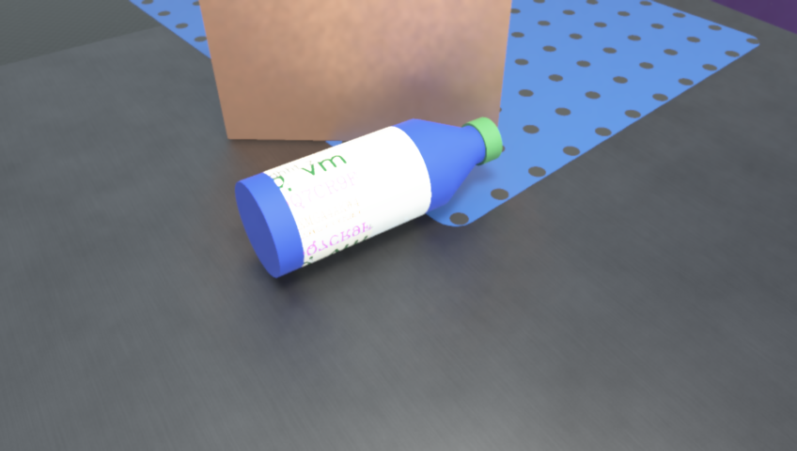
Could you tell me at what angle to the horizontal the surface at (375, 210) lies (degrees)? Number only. 79
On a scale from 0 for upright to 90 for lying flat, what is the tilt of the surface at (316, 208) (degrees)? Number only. 40
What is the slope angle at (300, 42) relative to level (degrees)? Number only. 90
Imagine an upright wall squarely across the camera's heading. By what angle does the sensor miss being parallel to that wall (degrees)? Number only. 41
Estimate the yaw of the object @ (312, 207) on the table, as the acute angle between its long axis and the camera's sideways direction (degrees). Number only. 33
